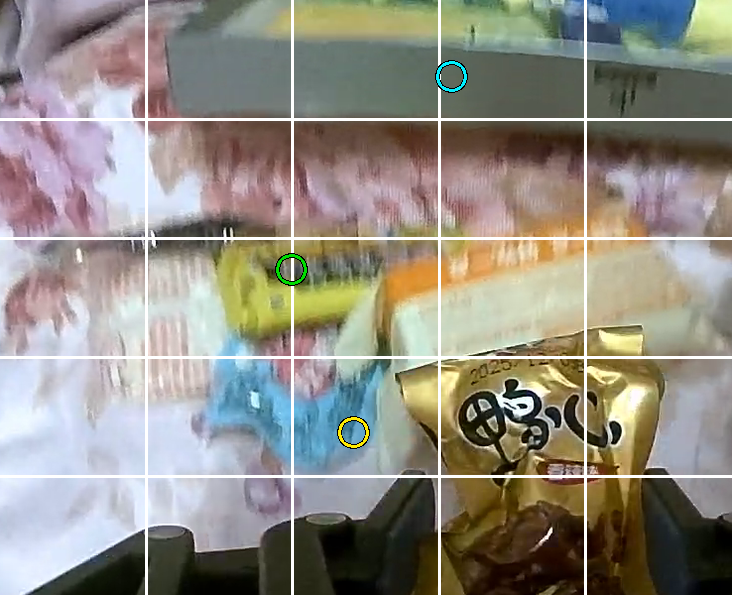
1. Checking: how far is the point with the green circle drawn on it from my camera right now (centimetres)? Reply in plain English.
Roughly 27.7 cm from the viewpoint.
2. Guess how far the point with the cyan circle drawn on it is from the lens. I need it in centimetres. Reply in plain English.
About 27.0 cm.
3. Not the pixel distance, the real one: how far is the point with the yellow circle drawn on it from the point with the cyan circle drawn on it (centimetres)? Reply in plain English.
About 13.5 cm apart.
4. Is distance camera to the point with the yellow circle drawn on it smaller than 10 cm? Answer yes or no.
no
